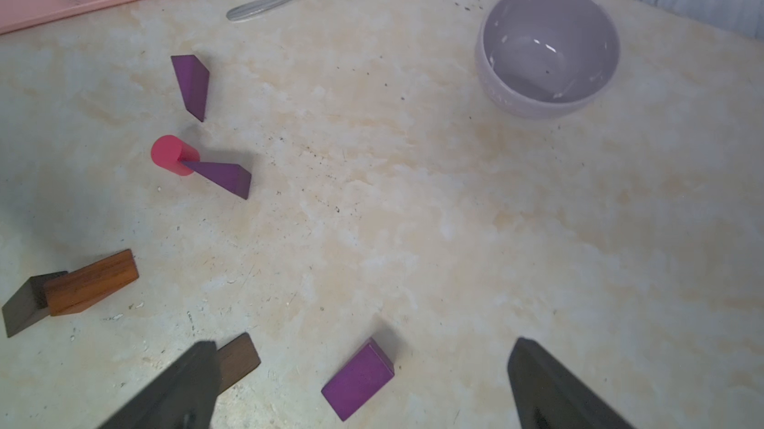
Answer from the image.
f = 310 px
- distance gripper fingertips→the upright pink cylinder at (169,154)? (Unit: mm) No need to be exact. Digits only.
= 269
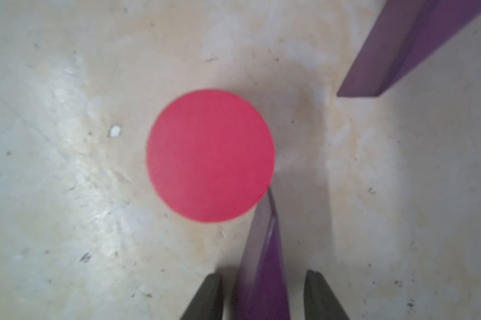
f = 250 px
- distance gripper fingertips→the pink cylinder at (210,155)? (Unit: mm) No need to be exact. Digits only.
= 61
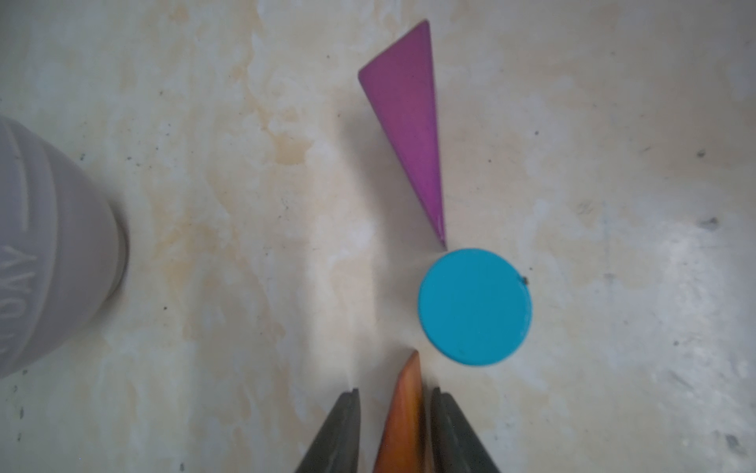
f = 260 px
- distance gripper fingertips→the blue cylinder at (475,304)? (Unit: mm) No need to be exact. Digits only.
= 51
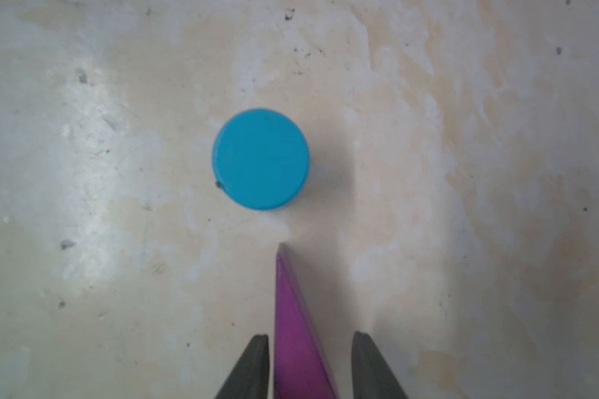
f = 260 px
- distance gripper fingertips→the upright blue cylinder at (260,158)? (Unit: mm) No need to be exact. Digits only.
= 64
